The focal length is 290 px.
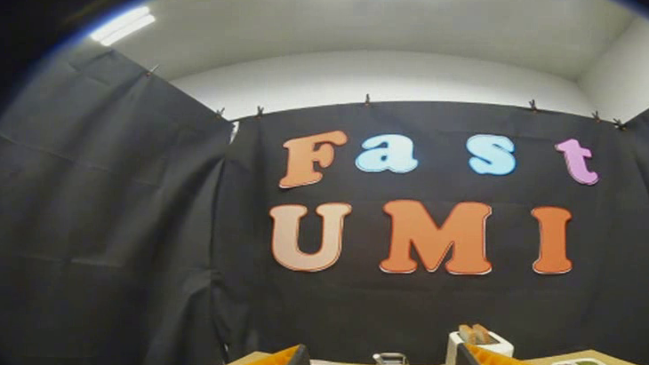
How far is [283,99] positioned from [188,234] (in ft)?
4.011

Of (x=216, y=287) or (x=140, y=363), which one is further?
(x=216, y=287)

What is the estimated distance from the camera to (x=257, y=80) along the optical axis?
2027 millimetres

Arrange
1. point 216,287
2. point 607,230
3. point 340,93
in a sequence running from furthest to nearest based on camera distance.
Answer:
point 340,93 → point 216,287 → point 607,230

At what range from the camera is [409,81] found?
175.5 cm

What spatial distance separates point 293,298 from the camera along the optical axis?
0.936 metres

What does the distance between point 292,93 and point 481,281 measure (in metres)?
1.689

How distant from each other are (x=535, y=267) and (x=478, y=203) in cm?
30.5

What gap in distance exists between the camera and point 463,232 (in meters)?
0.815

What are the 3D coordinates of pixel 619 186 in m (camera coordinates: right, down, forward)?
(1.050, -0.082, 0.659)

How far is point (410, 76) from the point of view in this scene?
5.806 feet

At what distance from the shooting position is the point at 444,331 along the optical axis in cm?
72.5

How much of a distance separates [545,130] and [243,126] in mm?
1240

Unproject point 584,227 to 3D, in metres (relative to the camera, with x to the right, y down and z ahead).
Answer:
(0.852, 0.112, 0.674)

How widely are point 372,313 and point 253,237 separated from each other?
21.81 inches

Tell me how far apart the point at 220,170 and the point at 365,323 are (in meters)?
0.919

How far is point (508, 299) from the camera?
690mm

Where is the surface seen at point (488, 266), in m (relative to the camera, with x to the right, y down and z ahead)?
(0.500, 0.278, 0.751)

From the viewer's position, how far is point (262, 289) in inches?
39.28

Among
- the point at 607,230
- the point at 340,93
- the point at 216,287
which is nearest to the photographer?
the point at 607,230

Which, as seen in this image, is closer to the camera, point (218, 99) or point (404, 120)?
point (404, 120)

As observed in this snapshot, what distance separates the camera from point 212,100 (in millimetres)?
2060

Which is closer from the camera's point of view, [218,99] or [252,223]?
[252,223]
